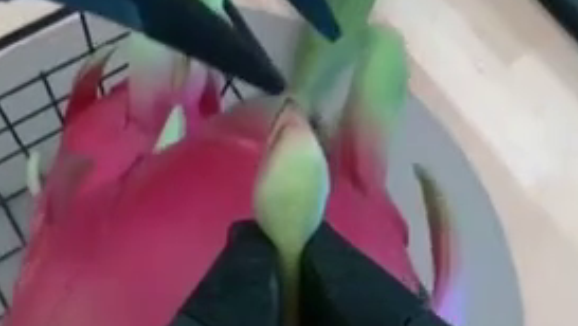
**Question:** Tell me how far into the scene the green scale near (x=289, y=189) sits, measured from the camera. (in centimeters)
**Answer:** 10.4 centimeters

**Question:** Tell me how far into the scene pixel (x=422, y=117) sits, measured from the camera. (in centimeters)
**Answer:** 43.9 centimeters

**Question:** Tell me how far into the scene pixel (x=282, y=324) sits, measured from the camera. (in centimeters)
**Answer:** 9.4 centimeters

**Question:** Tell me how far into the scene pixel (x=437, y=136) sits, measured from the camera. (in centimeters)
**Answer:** 43.8 centimeters

